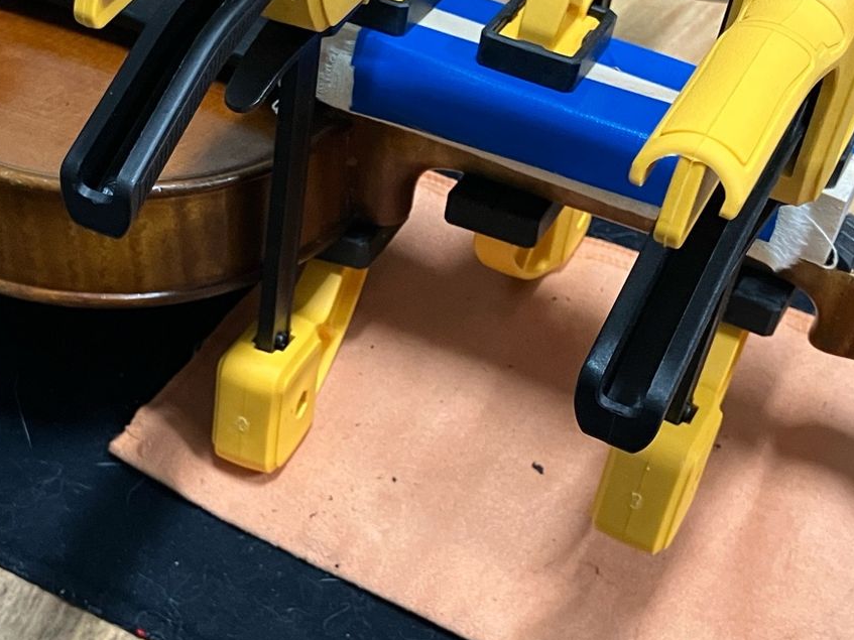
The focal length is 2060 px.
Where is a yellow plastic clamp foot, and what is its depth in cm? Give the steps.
Position in the image: (666, 462)
Endpoints: (620, 538), (745, 331)
Size in pixels = √((745 − 620)² + (538 − 331)²) = 242 px
Actual size ≈ 6.3 cm
Depth = focal length × actual size / size in pixels = 2060 × 6.3 / 242 = 53.6 cm
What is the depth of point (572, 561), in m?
0.541
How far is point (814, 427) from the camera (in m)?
0.576
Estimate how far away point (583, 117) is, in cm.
49.3
